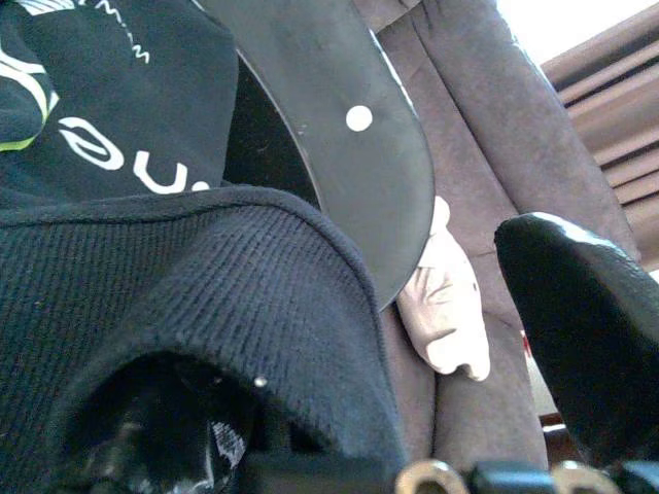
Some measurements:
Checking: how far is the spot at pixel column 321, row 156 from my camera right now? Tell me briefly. I'd say 12.5 inches.
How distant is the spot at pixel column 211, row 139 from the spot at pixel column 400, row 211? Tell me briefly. Just about 6.8 inches.
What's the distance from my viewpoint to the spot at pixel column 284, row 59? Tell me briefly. Looks like 11.8 inches.
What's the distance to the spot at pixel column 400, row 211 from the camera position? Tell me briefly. Looks like 13.5 inches.
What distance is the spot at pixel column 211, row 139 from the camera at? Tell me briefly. I'd estimate 8.9 inches.
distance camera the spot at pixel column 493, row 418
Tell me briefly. Close to 30.5 inches.
